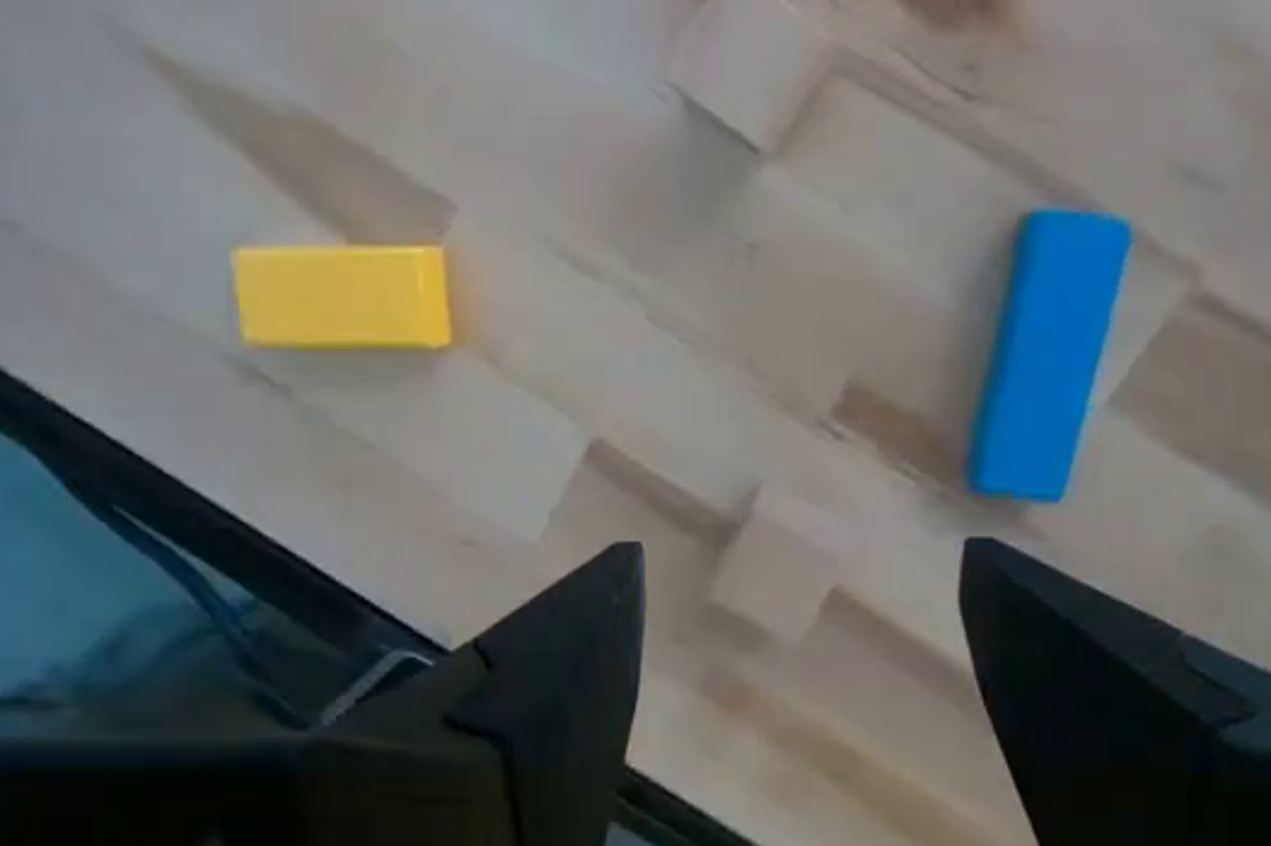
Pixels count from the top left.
- Give your best guess for how wide the blue block seen at 1074,242 is. A rough figure will do.
- around 1 in
- What's the end-to-end length of the blue block seen at 1074,242? A rough figure will do.
- around 3 in
- Can you estimate how wide the yellow block seen at 327,298 actually is? A rough figure will do.
- around 1 in
- 3 in wide hole, the plain light wood cube seen at 788,552 pass or not
- yes
- Which one is more in the foreground, the blue block seen at 1074,242 or the yellow block seen at 327,298?
- the blue block
